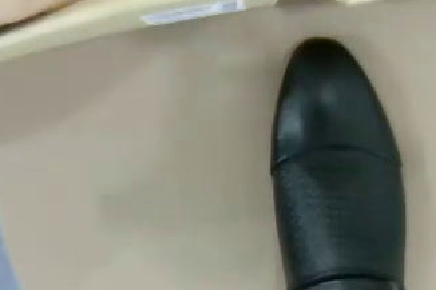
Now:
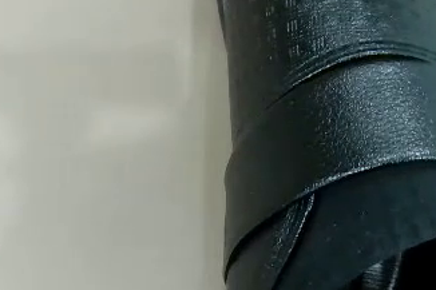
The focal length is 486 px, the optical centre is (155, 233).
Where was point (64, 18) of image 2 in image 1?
[219, 210]
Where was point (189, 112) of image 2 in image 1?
[278, 251]
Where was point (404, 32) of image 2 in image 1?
[346, 259]
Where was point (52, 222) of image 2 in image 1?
out of view
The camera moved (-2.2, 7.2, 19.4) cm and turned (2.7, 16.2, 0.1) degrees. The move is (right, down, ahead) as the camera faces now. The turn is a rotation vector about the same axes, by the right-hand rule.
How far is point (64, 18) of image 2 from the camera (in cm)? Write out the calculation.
Match in image 1: (219, 210)
Lens distortion: too large to triangulate
Depth ≈ 14.8 cm
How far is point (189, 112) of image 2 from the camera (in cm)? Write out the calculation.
Match in image 1: (278, 251)
Lens distortion: small
Corrected for the turn = (278, 251) rotated by (-2.7, -16.2, -0.1) degrees = (138, 273)
Parallax in y = 273 - 112 = 161 px
Pixels from centre = 273 - 233 = 40 px
Depth = (focal length · move down - pixels from centre · move ahead) / parallax = (486 · 7.2 - 40 · 19.4) / 161 = (3499.2 - 776) / 161 = 2723.2 / 161 = 16.9 cm
